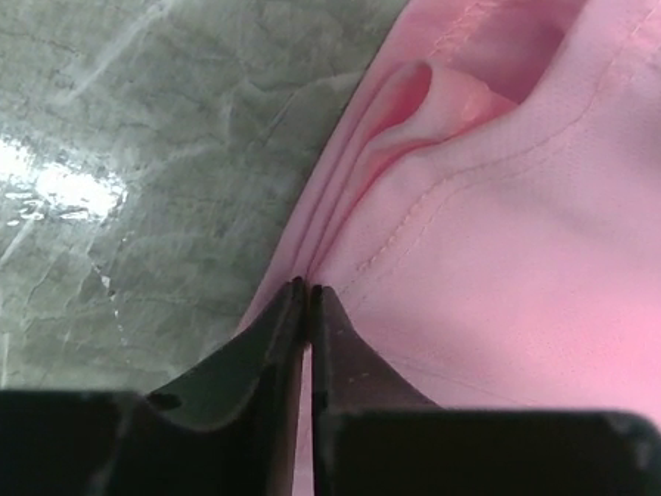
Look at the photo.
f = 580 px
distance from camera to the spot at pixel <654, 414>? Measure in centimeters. ~19.0 cm
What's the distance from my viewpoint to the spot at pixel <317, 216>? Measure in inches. ~5.7 in
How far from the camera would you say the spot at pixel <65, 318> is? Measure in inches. ~5.7 in
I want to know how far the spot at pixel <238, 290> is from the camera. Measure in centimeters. ~15.1 cm
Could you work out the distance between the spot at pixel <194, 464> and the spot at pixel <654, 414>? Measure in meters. ~0.188 m
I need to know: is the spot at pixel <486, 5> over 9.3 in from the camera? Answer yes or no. no
